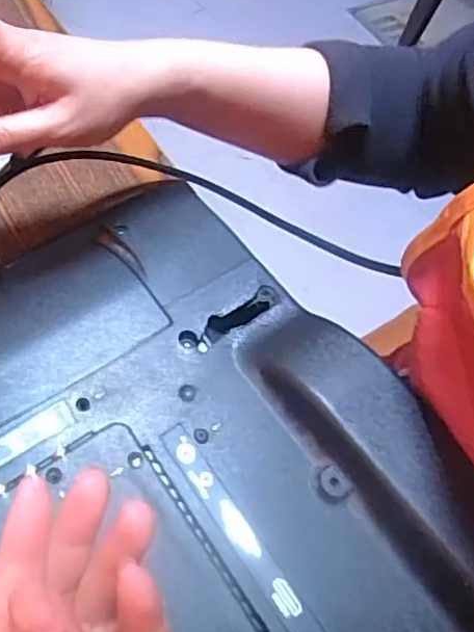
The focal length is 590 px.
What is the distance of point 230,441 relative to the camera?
28.0 cm

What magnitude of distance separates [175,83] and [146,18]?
1.510m

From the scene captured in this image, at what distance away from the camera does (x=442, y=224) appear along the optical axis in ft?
0.847

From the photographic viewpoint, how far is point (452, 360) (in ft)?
0.840

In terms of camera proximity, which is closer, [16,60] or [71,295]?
[16,60]

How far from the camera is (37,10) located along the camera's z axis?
453 millimetres

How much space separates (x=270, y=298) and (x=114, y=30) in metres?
1.522

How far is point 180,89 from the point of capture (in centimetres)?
28.3

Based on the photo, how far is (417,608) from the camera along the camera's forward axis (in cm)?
26.9

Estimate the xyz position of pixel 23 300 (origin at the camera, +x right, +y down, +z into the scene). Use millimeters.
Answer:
(-113, -8, 296)

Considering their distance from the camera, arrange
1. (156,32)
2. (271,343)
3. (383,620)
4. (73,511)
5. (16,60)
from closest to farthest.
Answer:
(73,511)
(16,60)
(383,620)
(271,343)
(156,32)

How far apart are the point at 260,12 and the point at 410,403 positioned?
1.710 meters

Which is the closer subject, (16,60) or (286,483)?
(16,60)

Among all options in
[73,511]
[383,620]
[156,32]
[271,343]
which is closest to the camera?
[73,511]

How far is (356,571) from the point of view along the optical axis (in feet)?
0.886

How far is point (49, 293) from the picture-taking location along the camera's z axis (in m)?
0.299

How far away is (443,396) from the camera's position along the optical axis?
10.29 inches

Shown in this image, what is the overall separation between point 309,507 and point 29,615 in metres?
0.144

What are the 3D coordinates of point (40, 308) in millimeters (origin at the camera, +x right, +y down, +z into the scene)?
(-101, -5, 291)

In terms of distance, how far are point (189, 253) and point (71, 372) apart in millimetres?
91

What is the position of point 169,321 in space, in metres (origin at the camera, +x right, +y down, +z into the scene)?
(-0.036, 0.001, 0.299)

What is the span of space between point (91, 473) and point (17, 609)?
1.51 inches

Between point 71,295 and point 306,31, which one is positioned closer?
point 71,295
